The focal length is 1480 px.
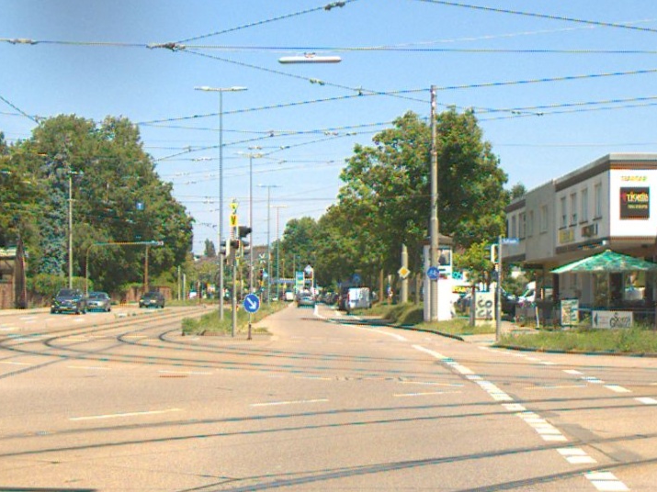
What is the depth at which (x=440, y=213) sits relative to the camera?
255 feet

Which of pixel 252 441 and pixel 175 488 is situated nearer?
pixel 175 488

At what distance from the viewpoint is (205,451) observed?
1431 cm

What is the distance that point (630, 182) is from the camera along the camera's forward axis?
61988mm

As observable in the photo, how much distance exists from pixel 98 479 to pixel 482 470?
11.0 feet

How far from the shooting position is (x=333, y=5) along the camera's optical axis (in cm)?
2050

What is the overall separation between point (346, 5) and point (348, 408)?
17.3 feet

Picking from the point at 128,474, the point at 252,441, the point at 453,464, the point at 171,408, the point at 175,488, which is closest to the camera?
the point at 175,488

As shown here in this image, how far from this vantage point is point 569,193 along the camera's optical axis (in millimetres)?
71699

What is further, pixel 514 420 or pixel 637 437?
pixel 514 420

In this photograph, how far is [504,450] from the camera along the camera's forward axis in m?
14.6

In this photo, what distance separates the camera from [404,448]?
1477cm

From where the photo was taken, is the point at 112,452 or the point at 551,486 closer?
the point at 551,486

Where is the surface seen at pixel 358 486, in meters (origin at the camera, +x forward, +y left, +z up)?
(11.89, -0.25, -1.84)

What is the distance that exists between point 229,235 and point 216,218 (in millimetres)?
715

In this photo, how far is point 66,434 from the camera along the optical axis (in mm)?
16328

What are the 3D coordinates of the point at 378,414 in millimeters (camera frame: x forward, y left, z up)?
(19040, -639, -2064)

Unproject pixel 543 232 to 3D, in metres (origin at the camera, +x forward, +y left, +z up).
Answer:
(78.42, -11.41, 0.66)

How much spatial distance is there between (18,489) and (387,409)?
8915 millimetres

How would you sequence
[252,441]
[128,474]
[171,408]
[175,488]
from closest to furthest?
[175,488]
[128,474]
[252,441]
[171,408]

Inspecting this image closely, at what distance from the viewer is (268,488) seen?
11890mm

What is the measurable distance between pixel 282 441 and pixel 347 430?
1.41 m

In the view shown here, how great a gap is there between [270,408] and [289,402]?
0.97m
